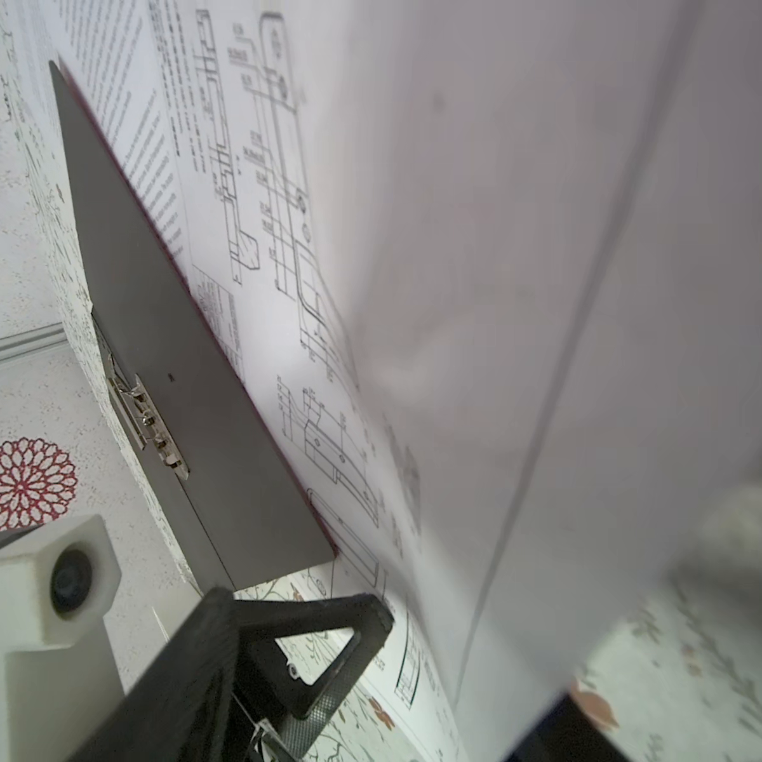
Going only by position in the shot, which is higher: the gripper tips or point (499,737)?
the gripper tips
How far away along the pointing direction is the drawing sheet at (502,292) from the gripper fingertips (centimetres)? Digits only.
2.1
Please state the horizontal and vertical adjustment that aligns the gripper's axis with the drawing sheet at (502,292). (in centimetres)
3.2 to the right, 6.2 up
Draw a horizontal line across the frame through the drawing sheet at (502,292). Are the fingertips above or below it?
below
